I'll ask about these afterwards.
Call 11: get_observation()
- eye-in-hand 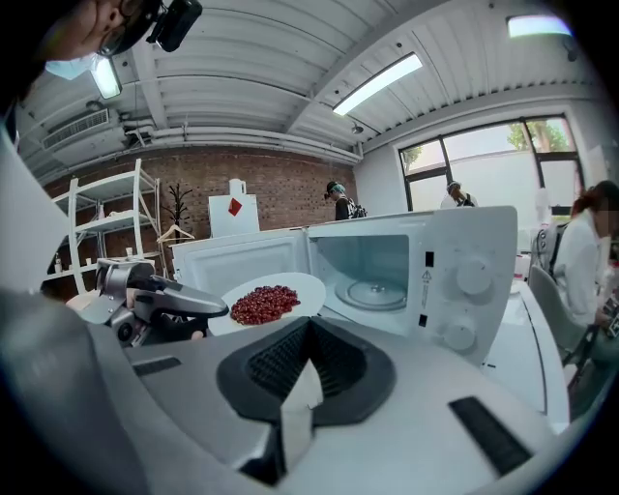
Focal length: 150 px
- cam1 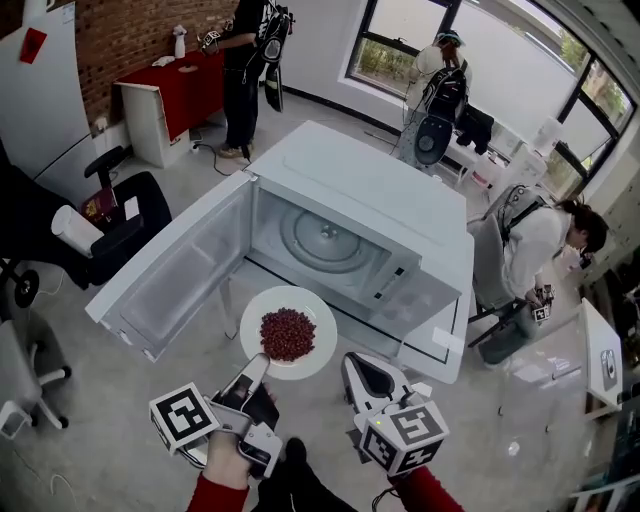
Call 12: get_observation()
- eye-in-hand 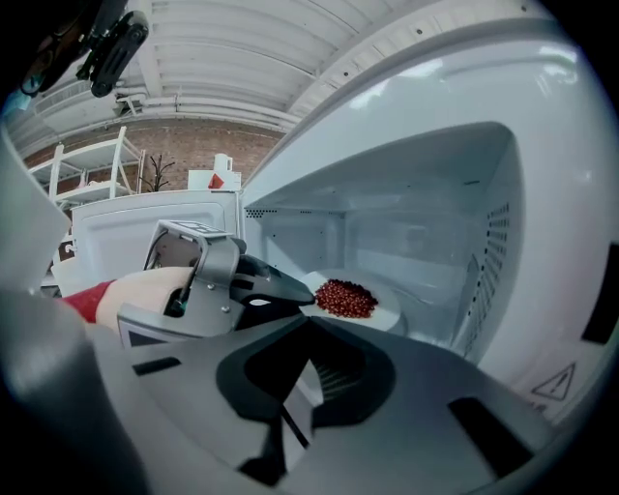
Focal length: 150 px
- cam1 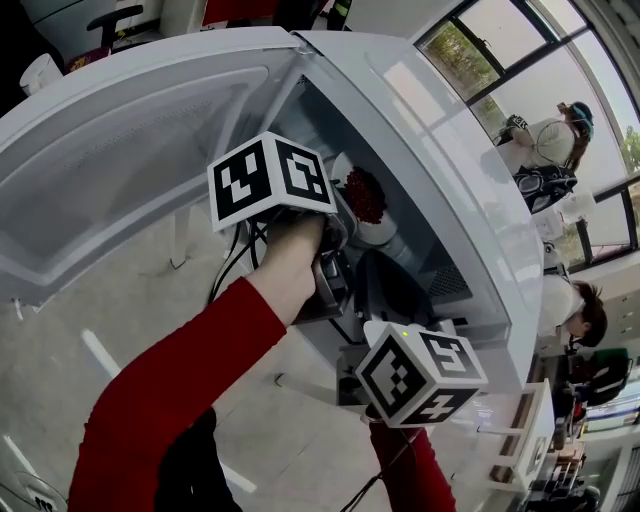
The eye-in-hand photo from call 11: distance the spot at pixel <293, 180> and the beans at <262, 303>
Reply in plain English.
Straight line: 261.6 cm.
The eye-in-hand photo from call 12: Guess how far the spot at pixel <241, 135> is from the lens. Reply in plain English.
Approximately 173.0 cm.
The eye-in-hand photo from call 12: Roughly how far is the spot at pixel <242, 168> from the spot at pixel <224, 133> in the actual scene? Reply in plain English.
About 59.6 cm, straight-line.
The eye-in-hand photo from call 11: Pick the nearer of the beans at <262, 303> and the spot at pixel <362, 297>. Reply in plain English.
The beans at <262, 303> is the nearer one.
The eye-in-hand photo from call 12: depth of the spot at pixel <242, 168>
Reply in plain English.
That's 183.6 cm.
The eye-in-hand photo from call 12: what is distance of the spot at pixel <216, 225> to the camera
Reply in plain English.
It's about 21.5 cm away.
